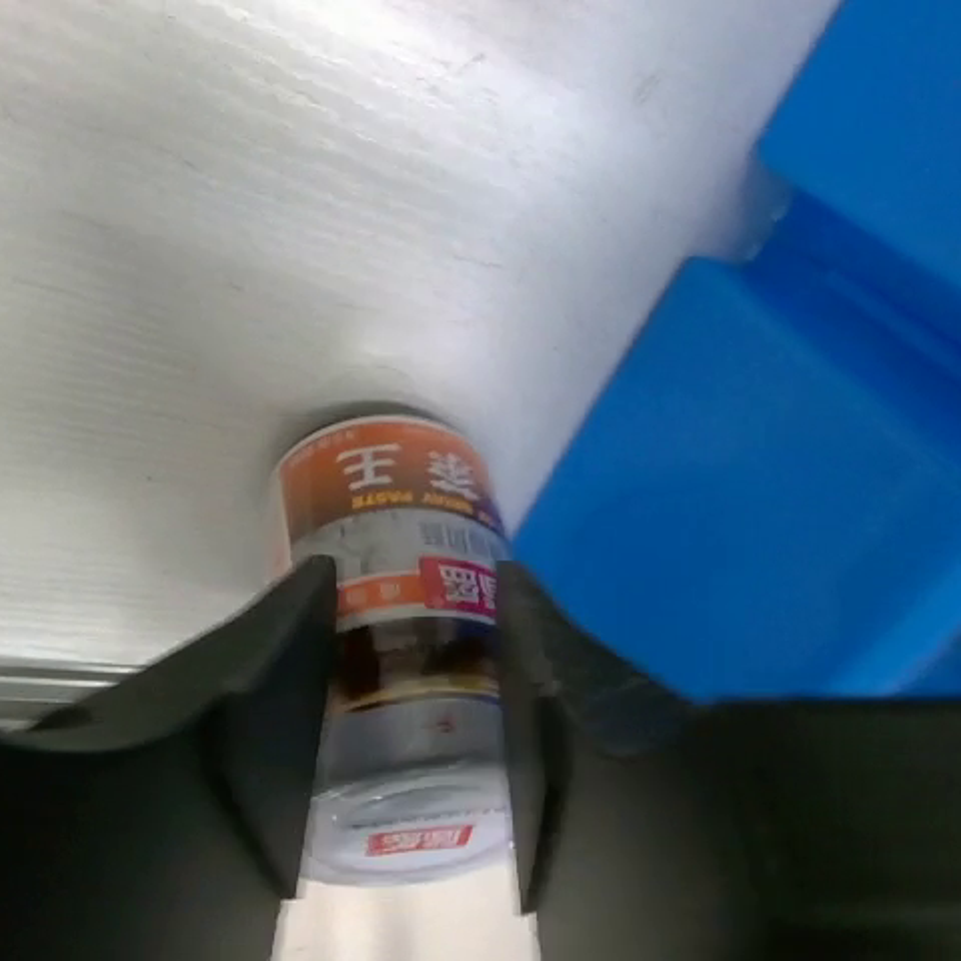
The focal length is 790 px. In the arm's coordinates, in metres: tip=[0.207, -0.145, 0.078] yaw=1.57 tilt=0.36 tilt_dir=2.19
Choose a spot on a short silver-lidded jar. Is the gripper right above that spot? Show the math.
Short silver-lidded jar: at (387, 481)
Spot straight below the gripper: (406, 559)
Error right in the picture ≈ 0.002 m
Error up in the picture ≈ 0.001 m
Picture right, in the arm's axes = (cos(yaw), sin(yaw)) = (cos(1.57), sin(1.57)) = (0.001, 1.000)
Picture up, in the arm's axes = (-sin(yaw), cos(yaw)) = (-1.000, 0.001)
Move = error right × picture right + error up × picture up = 0.002 × (0.001, 1.000) + 0.001 × (-1.000, 0.001) = (-0.001, 0.002) m
Goal = tip + move = (0.207, -0.145) + (-0.001, 0.002) = (0.206, -0.143) m
Distance to move = √((-0.001)² + 0.002²) = 0.002 m
Lined up (within 0.02 m)? 0.002 < 0.02, so yes
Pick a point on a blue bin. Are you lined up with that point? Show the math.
Blue bin: at (857, 481)
Spot straight below the gripper: (406, 559)
Error right in the picture ≈ 0.080 m
Error up in the picture ≈ 0.017 m
Picture right, in the arm's axes = (cos(yaw), sin(yaw)) = (cos(1.57), sin(1.57)) = (0.001, 1.000)
Picture up, in the arm's axes = (-sin(yaw), cos(yaw)) = (-1.000, 0.001)
Move = error right × picture right + error up × picture up = 0.080 × (0.001, 1.000) + 0.017 × (-1.000, 0.001) = (-0.017, 0.080) m
Goal = tip + move = (0.207, -0.145) + (-0.017, 0.080) = (0.190, -0.065) m
Distance to move = √((-0.017)² + 0.080²) = 0.082 m
Lined up (within 0.02 m)? 0.082 ≥ 0.02, so no
